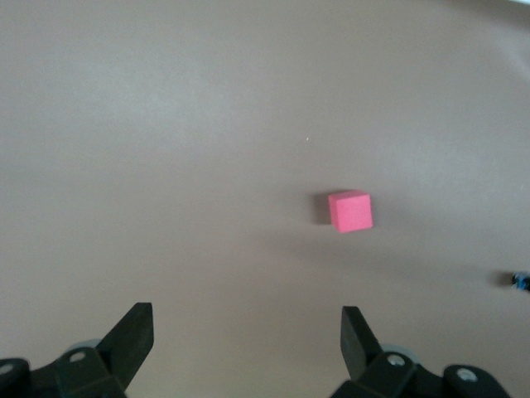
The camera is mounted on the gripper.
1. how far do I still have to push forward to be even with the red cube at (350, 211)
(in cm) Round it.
40 cm.
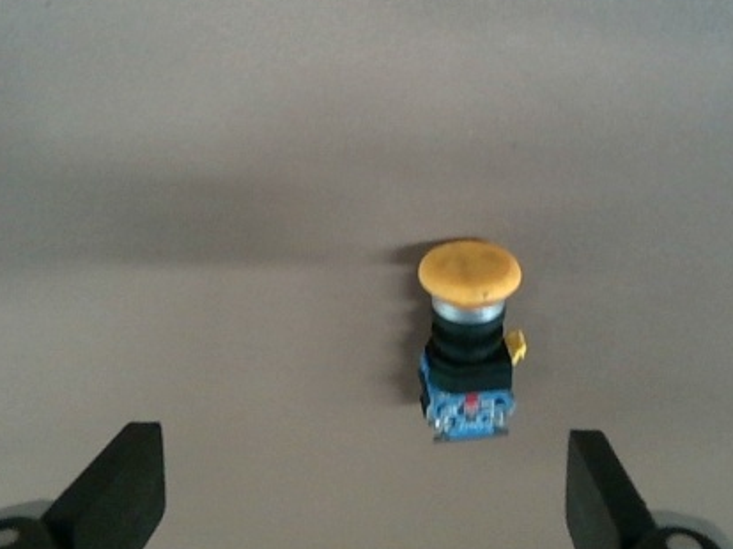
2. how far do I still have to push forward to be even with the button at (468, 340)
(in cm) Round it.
10 cm.
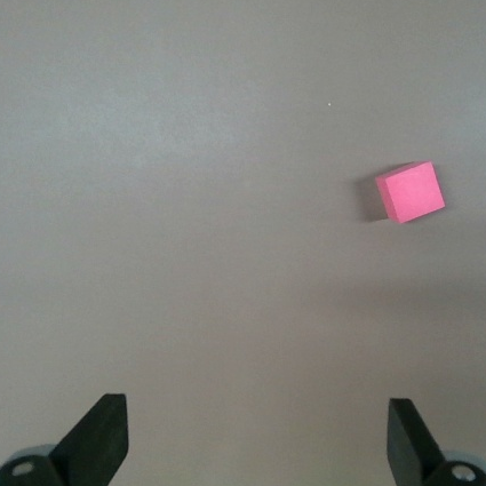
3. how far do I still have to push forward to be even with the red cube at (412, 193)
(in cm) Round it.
38 cm.
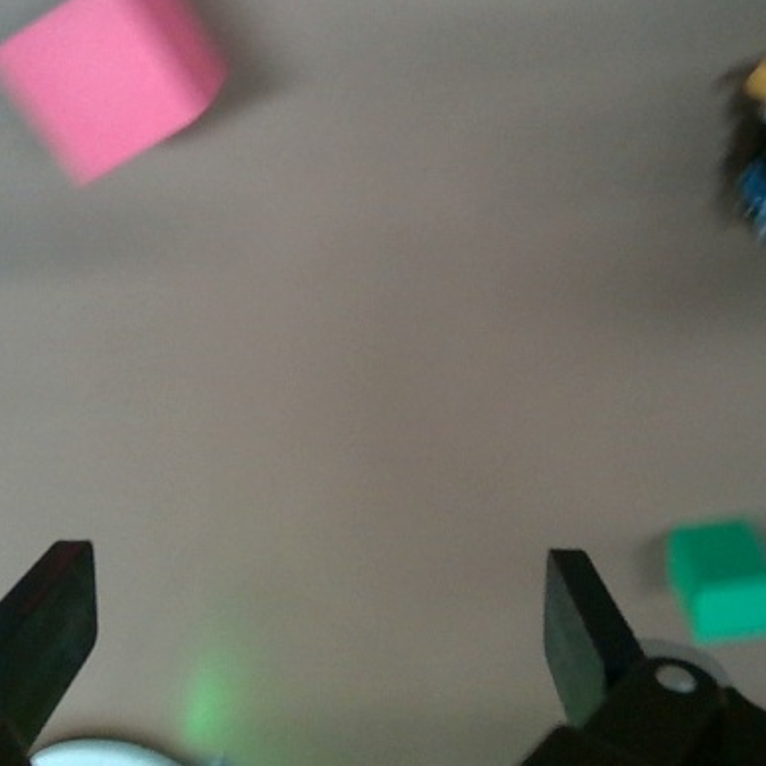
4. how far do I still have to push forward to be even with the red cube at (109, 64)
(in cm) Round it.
13 cm.
